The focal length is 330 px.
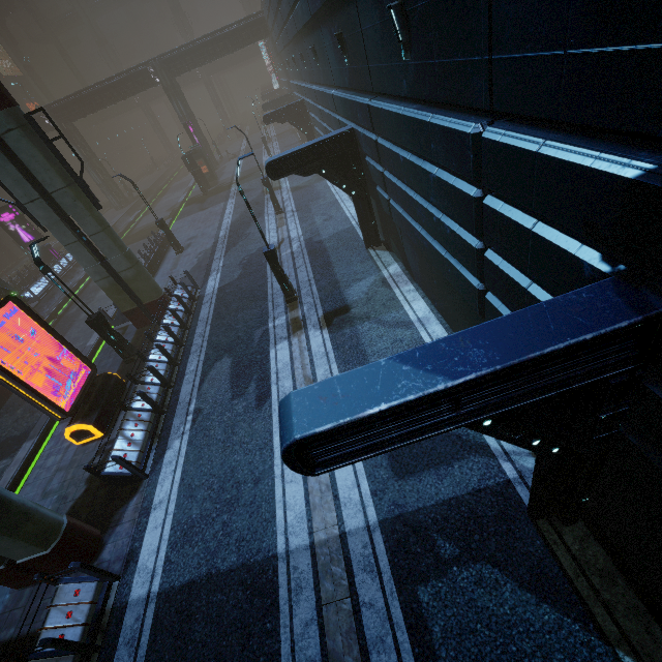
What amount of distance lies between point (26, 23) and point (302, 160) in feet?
301

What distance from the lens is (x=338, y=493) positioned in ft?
24.7

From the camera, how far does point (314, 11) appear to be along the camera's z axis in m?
11.7

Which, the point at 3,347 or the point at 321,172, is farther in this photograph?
the point at 3,347

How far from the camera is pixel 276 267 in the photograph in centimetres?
1296

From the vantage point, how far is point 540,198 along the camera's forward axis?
152 inches

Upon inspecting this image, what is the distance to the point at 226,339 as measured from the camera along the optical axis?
13555mm

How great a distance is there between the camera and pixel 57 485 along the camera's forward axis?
1048 cm

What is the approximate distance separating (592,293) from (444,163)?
394 cm

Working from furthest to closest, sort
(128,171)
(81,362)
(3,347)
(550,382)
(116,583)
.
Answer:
(128,171), (3,347), (81,362), (116,583), (550,382)

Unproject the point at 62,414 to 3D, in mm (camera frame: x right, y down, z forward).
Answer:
(-8528, 2645, 10516)

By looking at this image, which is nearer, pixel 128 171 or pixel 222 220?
pixel 222 220

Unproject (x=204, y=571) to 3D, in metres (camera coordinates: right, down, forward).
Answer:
(-2.75, 5.23, 7.20)

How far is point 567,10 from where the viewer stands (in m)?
2.97

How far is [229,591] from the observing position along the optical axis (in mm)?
6762

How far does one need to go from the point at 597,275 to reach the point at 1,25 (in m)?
100

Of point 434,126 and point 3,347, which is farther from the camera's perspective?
point 3,347

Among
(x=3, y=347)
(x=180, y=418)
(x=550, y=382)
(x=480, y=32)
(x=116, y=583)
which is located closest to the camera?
(x=550, y=382)

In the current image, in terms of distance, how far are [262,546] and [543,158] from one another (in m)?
8.39

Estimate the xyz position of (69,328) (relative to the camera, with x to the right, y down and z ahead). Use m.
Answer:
(-17.79, -0.18, 22.55)

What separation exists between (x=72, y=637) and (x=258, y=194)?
92.0 feet

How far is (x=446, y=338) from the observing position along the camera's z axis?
327cm

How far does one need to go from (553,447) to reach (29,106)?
103 meters
